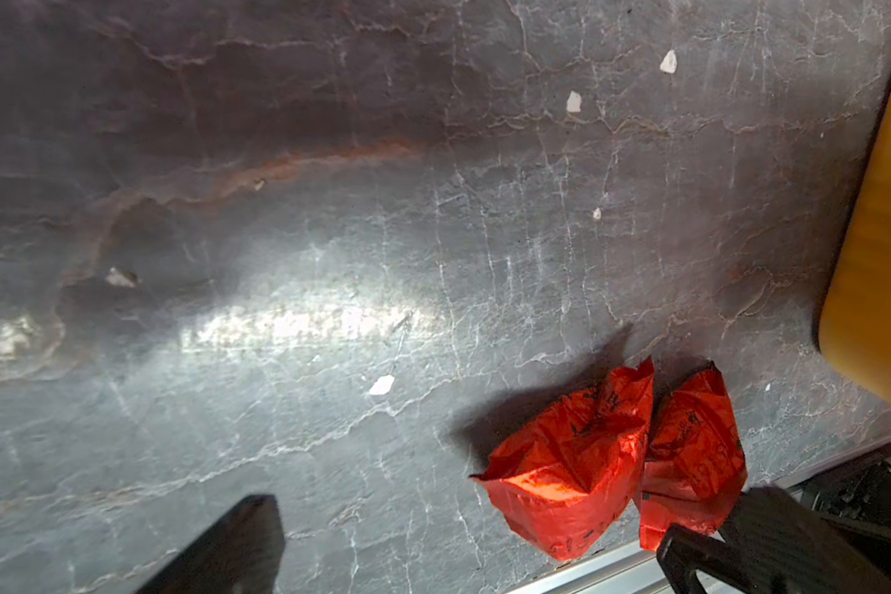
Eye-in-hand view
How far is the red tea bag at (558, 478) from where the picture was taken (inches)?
The camera is 7.0 in from the red tea bag at (558, 478).
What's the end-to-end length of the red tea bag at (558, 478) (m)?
It measures roughly 0.069 m.
